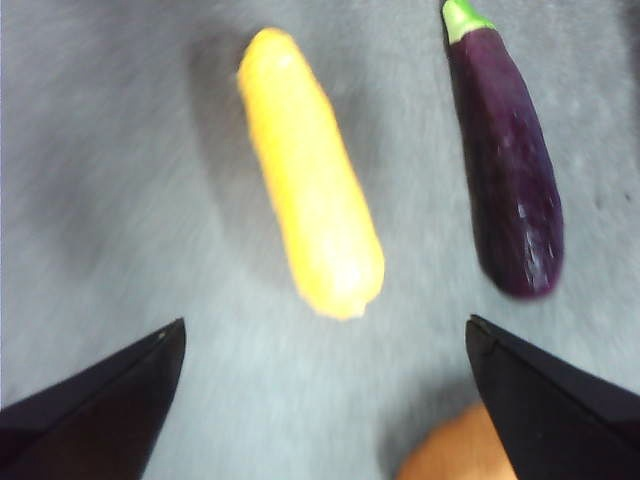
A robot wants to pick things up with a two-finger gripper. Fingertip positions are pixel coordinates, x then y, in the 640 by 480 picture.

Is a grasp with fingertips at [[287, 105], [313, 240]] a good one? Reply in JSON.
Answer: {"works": false, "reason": "too_narrow"}

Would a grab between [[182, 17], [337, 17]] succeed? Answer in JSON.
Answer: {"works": false, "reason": "misses"}

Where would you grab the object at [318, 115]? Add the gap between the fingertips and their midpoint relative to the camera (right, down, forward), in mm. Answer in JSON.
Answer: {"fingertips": [[243, 197], [355, 161]], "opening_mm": 61, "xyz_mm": [-13, -31, 228]}

